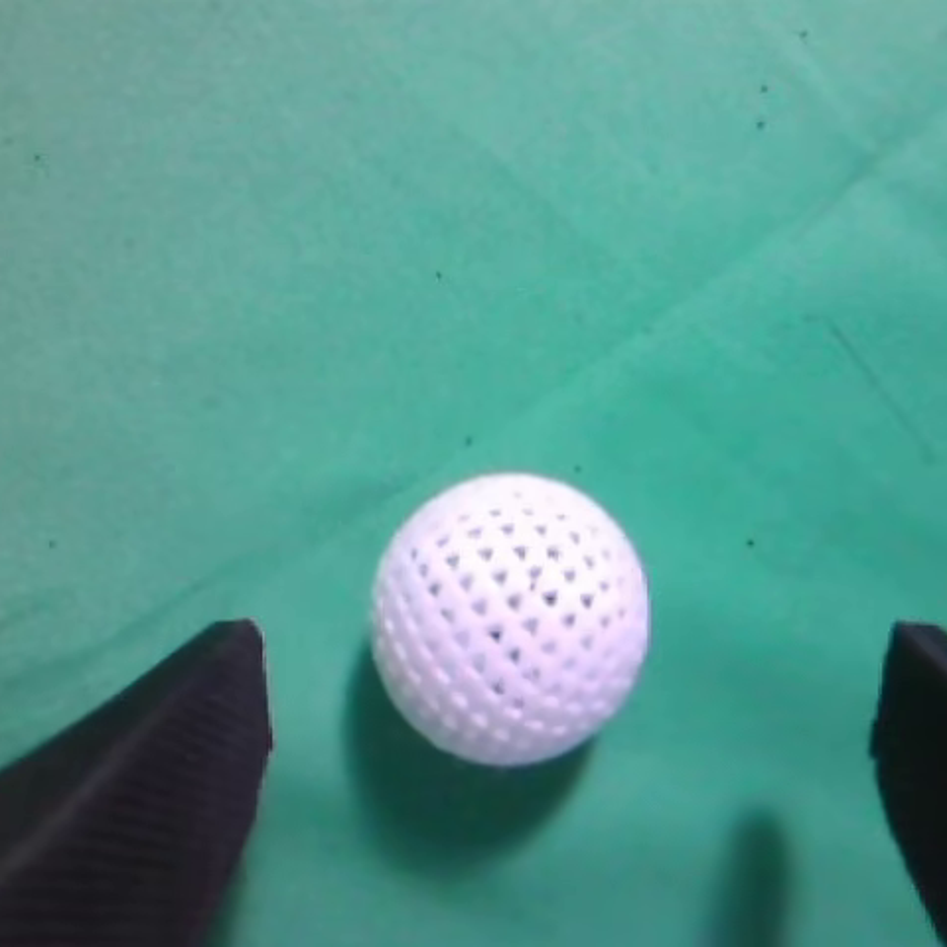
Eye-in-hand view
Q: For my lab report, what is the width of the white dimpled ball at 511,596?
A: 3.7cm or so.
